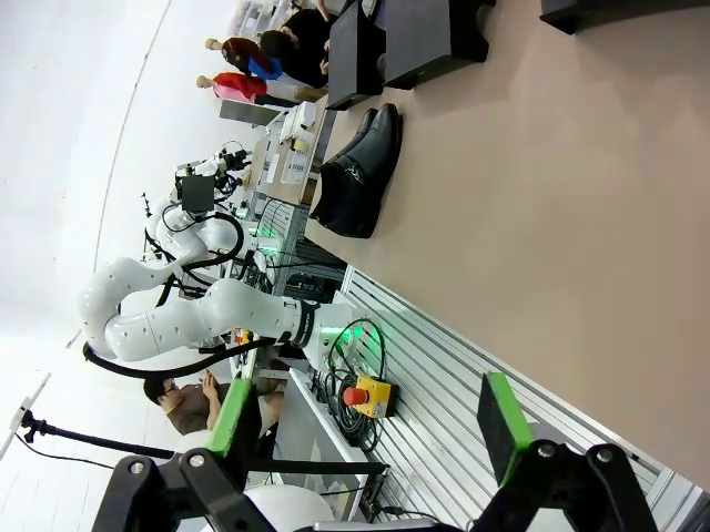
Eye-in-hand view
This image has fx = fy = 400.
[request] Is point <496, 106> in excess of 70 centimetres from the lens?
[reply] No
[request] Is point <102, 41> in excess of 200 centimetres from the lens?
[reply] Yes
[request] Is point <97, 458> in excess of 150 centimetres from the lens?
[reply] Yes
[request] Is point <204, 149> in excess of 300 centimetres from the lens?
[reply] Yes
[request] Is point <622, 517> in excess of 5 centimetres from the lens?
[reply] Yes
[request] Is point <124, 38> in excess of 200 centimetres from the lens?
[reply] Yes
